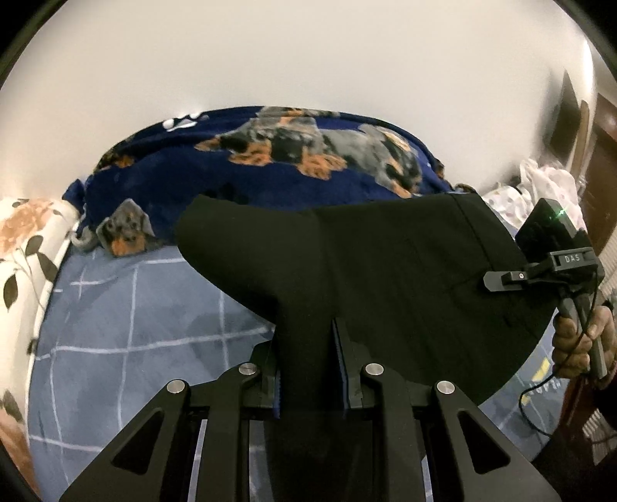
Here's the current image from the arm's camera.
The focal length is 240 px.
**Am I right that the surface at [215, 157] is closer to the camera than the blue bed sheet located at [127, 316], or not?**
Nope

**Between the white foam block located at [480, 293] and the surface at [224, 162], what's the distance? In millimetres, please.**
No white foam block in this image

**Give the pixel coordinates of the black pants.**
[385, 282]

